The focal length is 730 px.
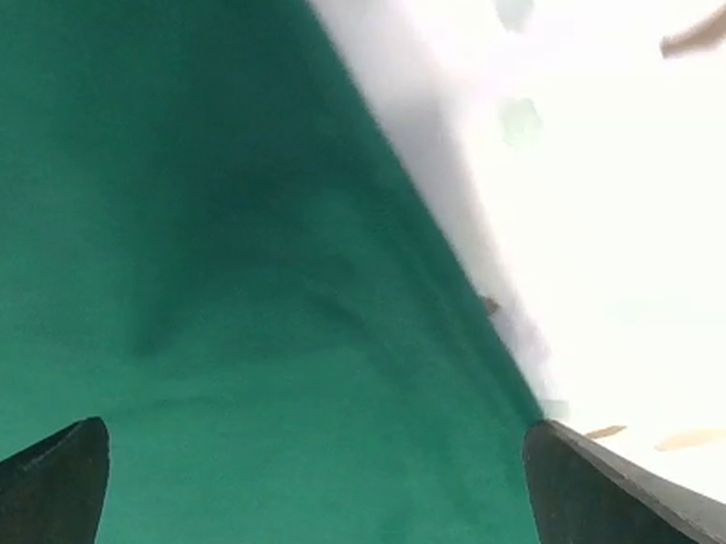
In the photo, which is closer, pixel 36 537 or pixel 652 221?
pixel 36 537

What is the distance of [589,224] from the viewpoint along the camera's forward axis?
0.13 metres

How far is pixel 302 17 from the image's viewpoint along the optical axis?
9.8 centimetres

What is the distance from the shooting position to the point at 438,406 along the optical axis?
0.16 m

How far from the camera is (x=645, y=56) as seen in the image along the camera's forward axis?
10.7 cm

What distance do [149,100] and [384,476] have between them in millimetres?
116

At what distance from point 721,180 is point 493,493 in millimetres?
103

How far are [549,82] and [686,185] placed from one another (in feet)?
0.11

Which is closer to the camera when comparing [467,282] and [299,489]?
[467,282]

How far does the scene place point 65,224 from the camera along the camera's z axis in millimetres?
122

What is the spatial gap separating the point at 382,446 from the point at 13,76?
0.11 m

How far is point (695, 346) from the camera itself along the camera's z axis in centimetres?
15.4

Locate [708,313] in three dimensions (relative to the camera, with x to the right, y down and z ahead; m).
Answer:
(0.068, 0.008, 0.146)

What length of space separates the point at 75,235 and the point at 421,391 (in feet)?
0.26

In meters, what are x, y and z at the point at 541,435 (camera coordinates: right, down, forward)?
(0.034, 0.032, 0.140)

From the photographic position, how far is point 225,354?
0.15m

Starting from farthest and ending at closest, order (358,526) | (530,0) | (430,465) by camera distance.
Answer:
(358,526) → (430,465) → (530,0)

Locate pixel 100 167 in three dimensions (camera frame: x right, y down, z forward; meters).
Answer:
(-0.041, -0.016, 0.114)

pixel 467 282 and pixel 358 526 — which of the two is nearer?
pixel 467 282

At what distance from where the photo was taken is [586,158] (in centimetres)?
11.9

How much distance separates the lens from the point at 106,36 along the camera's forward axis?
9.9cm

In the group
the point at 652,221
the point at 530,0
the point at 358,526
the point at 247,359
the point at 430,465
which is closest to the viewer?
the point at 530,0

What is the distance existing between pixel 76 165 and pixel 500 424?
0.352 feet
